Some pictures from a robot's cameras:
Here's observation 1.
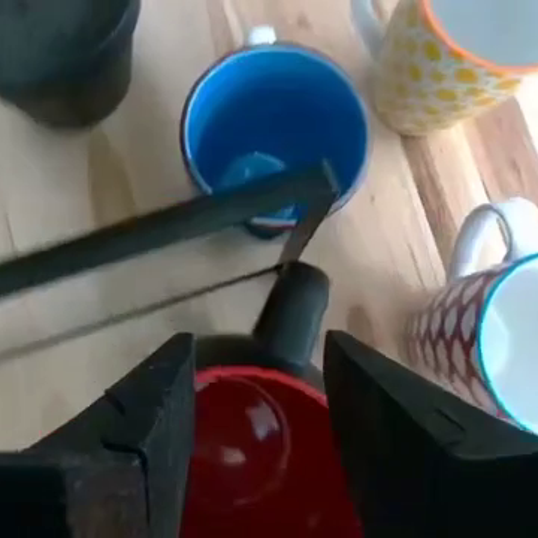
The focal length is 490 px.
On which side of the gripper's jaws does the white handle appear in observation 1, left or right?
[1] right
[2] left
[1] right
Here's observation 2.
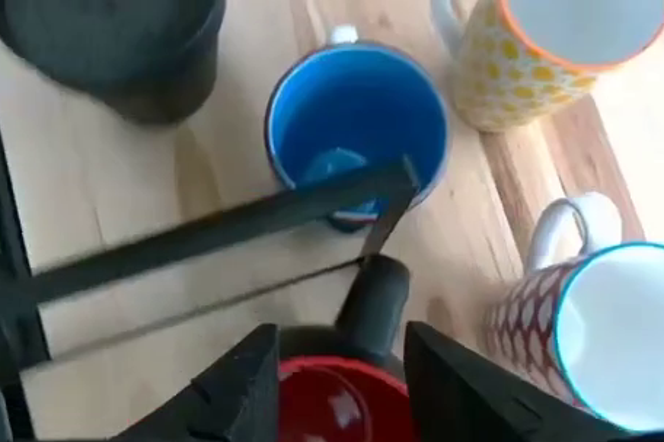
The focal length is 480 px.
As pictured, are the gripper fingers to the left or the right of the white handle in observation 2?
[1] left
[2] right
[1] left
